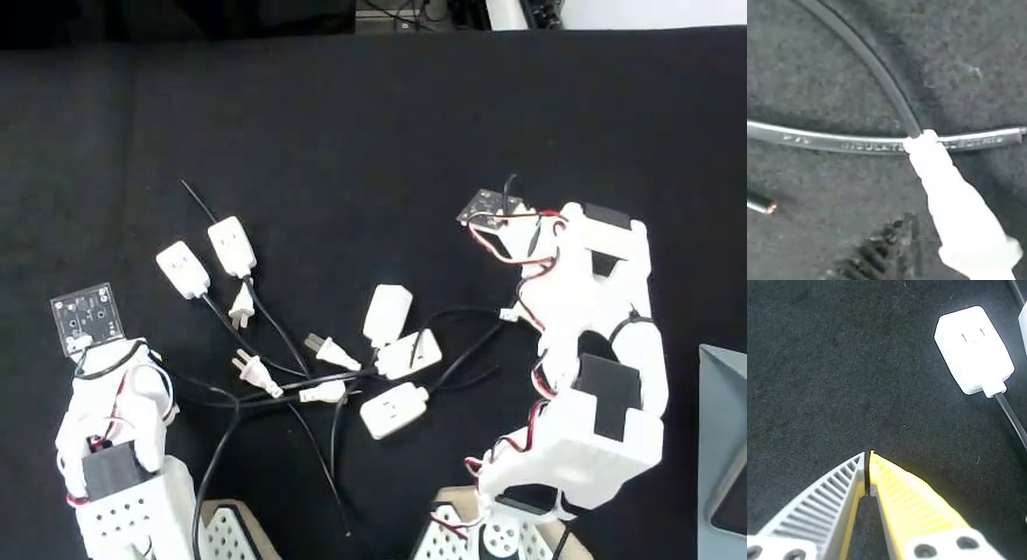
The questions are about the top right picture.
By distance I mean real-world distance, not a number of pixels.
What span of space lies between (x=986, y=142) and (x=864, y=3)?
4.5 centimetres

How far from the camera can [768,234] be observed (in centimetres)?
14.4

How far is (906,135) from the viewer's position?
0.12 m

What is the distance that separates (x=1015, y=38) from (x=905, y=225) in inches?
2.15

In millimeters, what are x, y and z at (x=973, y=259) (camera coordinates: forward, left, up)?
(113, -21, -30)

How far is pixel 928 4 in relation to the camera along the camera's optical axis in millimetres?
107

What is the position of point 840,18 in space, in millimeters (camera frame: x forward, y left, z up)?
(111, 10, 28)

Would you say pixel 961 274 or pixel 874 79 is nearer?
pixel 874 79

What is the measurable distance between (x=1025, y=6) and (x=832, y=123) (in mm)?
56

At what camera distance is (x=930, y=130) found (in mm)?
120

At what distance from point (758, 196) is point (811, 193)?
0.048ft

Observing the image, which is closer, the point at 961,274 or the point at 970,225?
the point at 970,225

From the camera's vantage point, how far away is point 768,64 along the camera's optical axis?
119mm

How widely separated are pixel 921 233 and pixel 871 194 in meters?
0.02

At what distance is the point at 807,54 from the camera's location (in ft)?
0.38

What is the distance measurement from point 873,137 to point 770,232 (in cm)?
4.7

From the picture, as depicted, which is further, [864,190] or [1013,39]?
[864,190]

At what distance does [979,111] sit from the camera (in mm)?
115

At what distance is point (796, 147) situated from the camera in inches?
5.11

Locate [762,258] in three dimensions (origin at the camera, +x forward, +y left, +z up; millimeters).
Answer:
(149, 38, -37)

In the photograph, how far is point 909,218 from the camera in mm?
125
